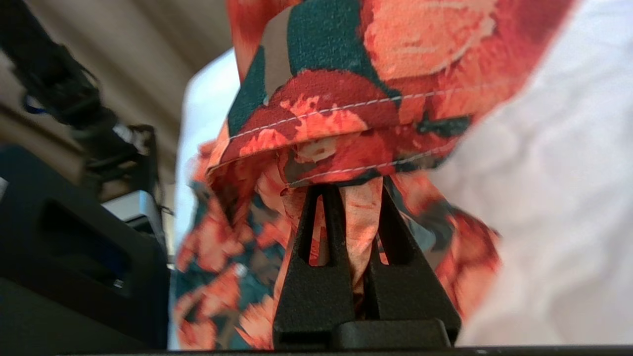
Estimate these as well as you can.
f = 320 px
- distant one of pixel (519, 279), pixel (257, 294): Pixel (257, 294)
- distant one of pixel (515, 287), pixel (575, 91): Pixel (575, 91)
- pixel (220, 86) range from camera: 671 mm
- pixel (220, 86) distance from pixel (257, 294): 473 mm
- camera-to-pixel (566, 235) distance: 262 mm
